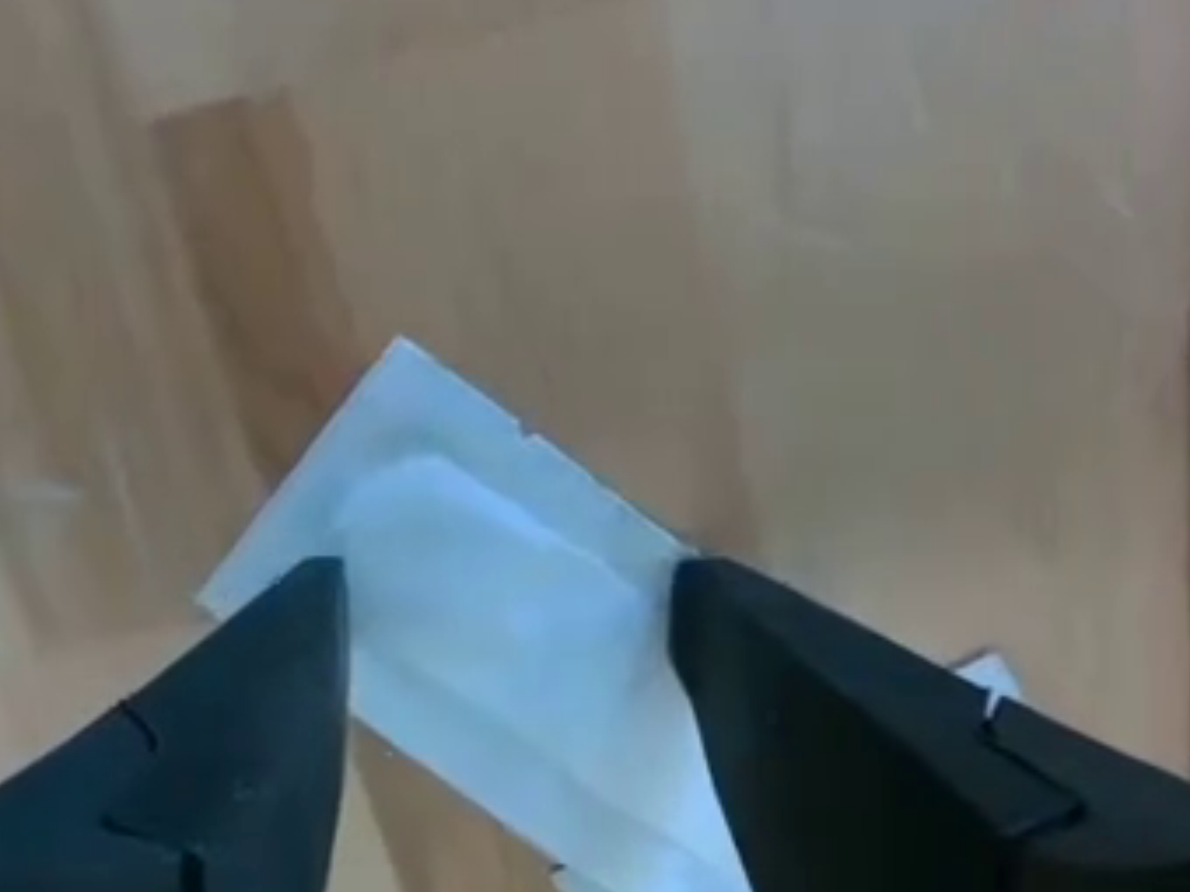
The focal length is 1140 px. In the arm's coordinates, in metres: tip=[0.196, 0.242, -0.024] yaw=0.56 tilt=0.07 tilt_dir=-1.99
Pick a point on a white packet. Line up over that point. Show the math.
White packet: at (484, 624)
Going straight down, the gripper lands at: (551, 616)
Gap right in the image ≈ -0.006 m
Gap up in the image ≈ 0.012 m
Image right, in the arm's axes = (cos(yaw), sin(yaw)) = (cos(0.56), sin(0.56)) = (0.847, 0.531)
Image up, in the arm's axes = (-sin(yaw), cos(yaw)) = (-0.531, 0.847)
Move = gap right · image right + gap up · image up = -0.006 · (0.847, 0.531) + 0.012 · (-0.531, 0.847) = (-0.011, 0.007) m
Target = tip + move = (0.196, 0.242) + (-0.011, 0.007) = (0.185, 0.249) m
Length of the move = √((-0.011)² + 0.007²) = 0.013 m
Already lined up (within 0.02 m)? 0.013 < 0.02, so yes
